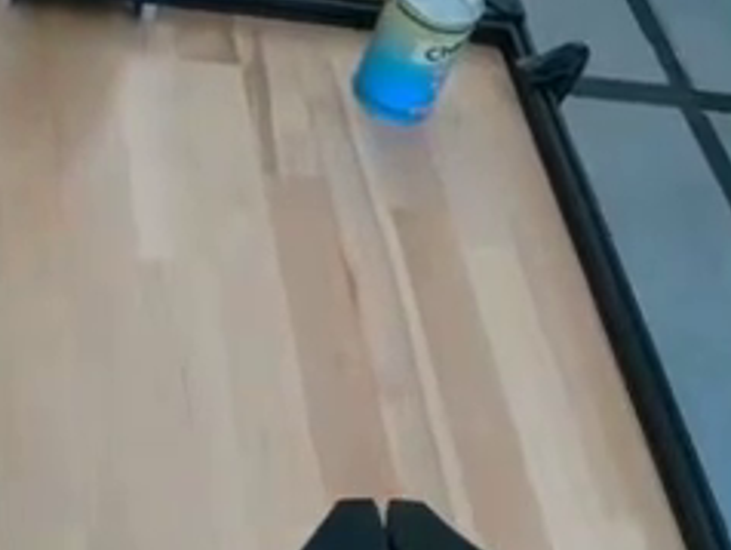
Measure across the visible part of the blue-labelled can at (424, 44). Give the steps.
True size ≈ 6.3 cm
Edges: (375, 24), (455, 57)
Size in pixels = √((455 − 375)² + (57 − 24)²) = 87 px
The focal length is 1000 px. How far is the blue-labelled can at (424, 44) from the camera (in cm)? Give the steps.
Depth = focal length × true size / size in pixels = 1000 × 6.3 / 87 = 72.4 cm
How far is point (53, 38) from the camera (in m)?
0.721
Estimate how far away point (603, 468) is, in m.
0.660
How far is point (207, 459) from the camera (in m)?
0.580
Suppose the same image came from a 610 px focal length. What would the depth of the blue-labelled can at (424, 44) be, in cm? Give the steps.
Depth = focal length × true size / size in pixels = 610 × 6.3 / 87 = 44.2 cm
